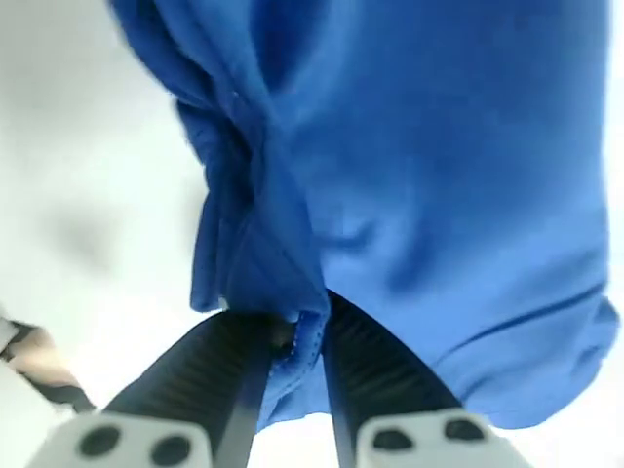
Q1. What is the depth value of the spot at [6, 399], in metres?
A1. 0.210m.

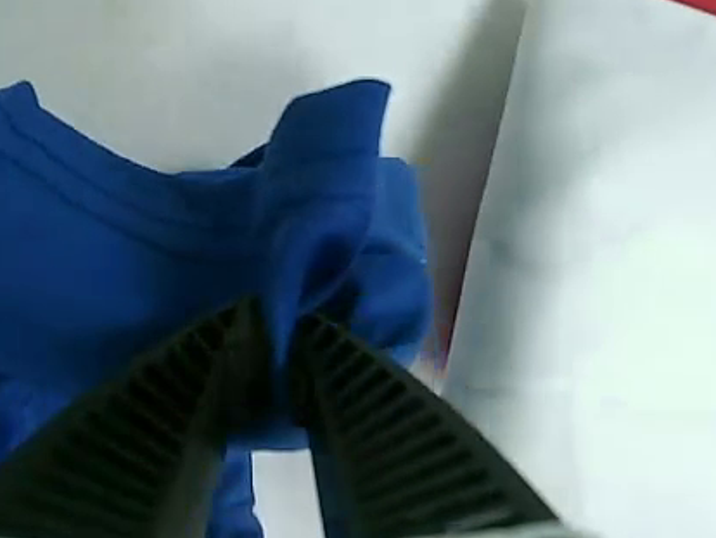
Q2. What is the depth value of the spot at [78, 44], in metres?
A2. 0.186m.

